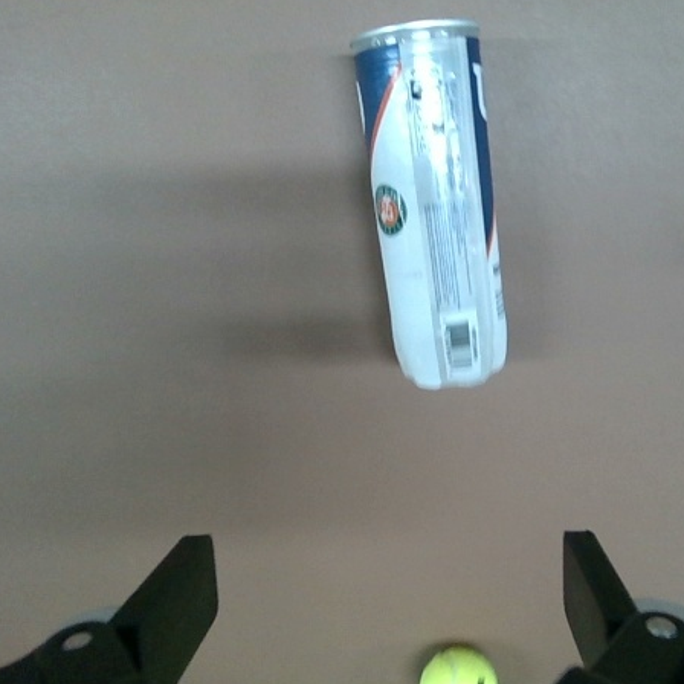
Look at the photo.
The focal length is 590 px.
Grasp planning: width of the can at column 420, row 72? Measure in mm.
~68mm

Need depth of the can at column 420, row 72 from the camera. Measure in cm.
~30.8cm

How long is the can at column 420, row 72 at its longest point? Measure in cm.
~20.3cm

